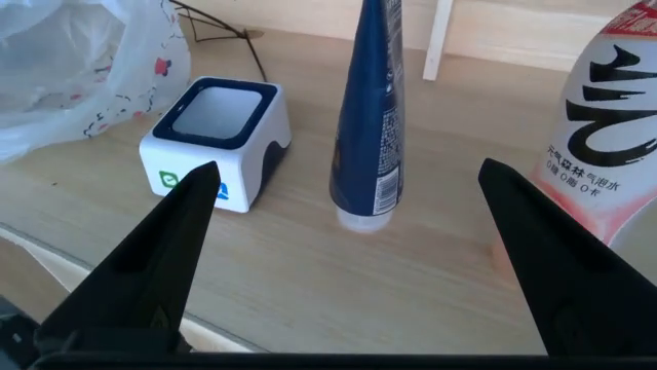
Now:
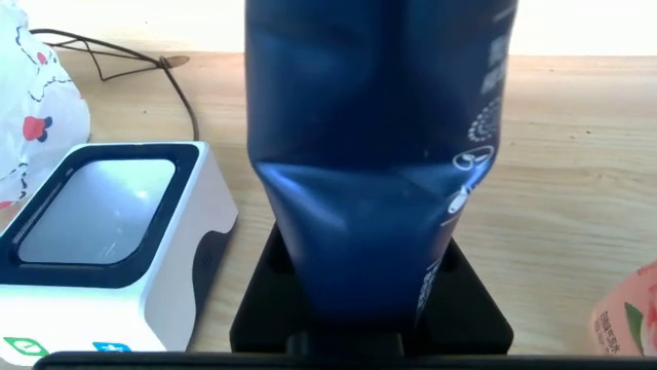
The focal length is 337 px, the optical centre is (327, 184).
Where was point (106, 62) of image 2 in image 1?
[200, 27]
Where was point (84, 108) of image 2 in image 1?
[189, 58]
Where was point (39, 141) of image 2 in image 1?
[163, 75]
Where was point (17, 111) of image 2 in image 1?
[151, 53]
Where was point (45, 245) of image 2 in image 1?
[186, 126]
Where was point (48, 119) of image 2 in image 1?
[169, 62]
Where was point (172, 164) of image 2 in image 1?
[260, 95]
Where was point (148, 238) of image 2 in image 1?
[244, 131]
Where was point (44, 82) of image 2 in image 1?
[169, 36]
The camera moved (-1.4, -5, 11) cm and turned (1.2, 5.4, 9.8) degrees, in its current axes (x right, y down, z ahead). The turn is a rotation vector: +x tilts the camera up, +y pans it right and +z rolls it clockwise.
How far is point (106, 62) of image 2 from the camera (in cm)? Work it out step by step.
Same point in image 1: (200, 27)
Lens distortion: small
Corrected for the turn = (200, 27) rotated by (-1.2, -5.4, -9.8) degrees = (138, 56)
Parallax in x = 138 - 106 = 32 px
Pixels from centre = 138 - 327 = -189 px
Depth = (focal length · move right - pixels from centre · move ahead) / parallax = (337 · (-1.4) - (-189) · 11) / 32 = (-471.8 - (-2079)) / 32 = 1607.2 / 32 = 50.2 cm
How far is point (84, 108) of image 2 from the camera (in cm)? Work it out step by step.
Same point in image 1: (189, 58)
Lens distortion: small
Corrected for the turn = (189, 58) rotated by (-1.2, -5.4, -9.8) degrees = (132, 89)
Parallax in x = 132 - 84 = 48 px
Pixels from centre = 132 - 327 = -195 px
Depth = (focal length · move right - pixels from centre · move ahead) / parallax = (337 · (-1.4) - (-195) · 11) / 48 = (-471.8 - (-2145)) / 48 = 1673.2 / 48 = 34.9 cm
